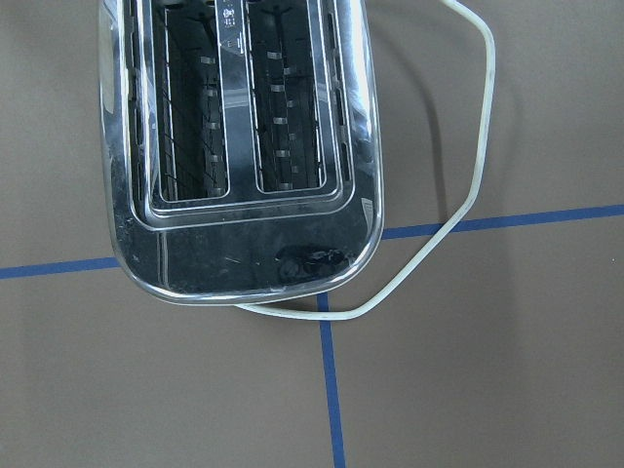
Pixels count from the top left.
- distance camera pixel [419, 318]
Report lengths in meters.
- 0.416 meters.
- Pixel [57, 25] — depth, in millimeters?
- 460 millimeters.
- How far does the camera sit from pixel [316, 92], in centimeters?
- 25.7 centimeters.
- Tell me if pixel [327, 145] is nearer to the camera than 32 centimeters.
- Yes.
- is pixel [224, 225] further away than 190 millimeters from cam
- Yes.
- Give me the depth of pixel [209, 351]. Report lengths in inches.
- 16.4 inches.
